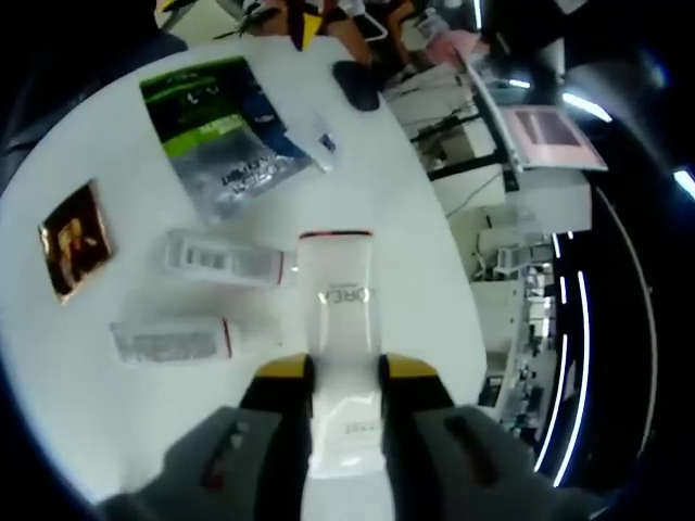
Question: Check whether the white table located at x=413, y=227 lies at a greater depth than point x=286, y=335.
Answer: yes

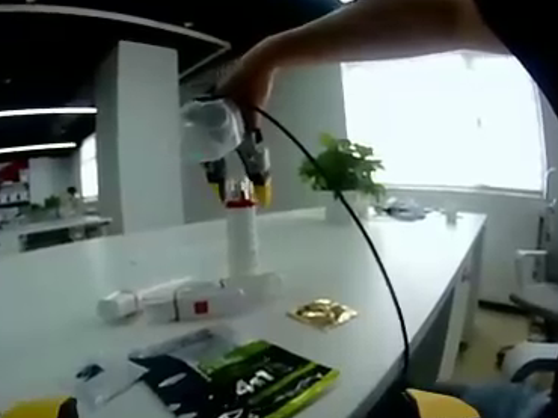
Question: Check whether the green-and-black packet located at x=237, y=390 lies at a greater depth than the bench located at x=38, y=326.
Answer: no

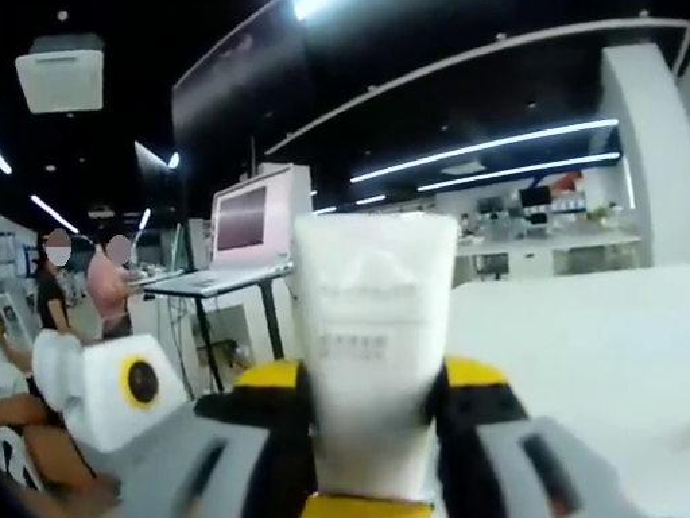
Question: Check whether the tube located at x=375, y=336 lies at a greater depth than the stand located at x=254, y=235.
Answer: no

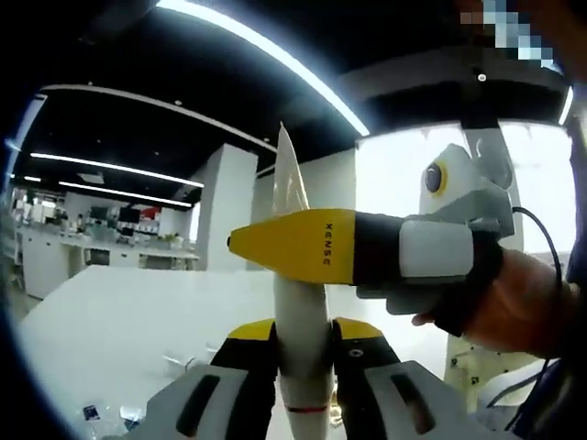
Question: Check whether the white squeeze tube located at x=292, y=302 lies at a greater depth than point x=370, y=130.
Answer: no

